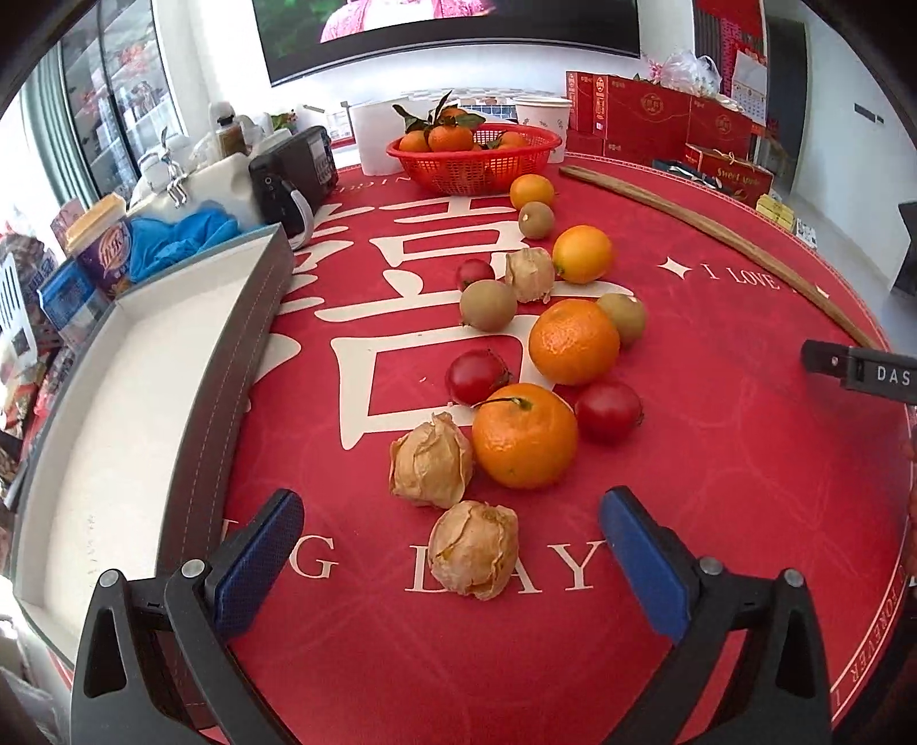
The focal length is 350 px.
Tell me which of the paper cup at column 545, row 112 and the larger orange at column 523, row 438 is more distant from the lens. the paper cup
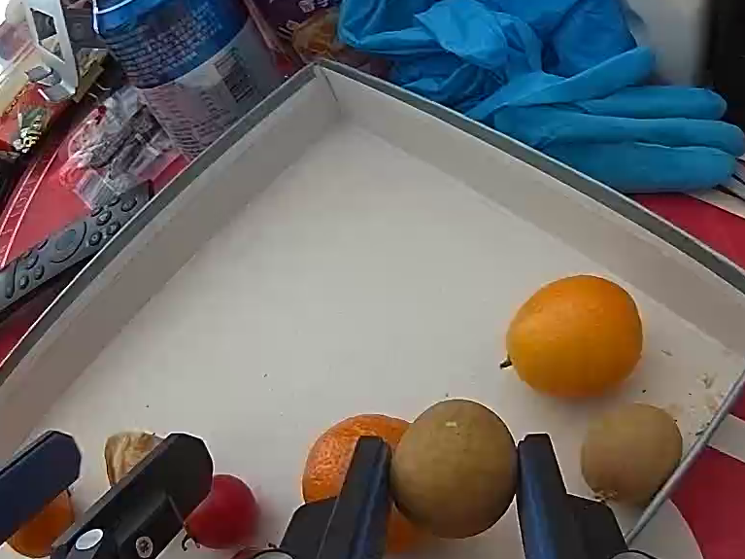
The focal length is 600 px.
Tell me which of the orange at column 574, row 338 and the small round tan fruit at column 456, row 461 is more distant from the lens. the orange
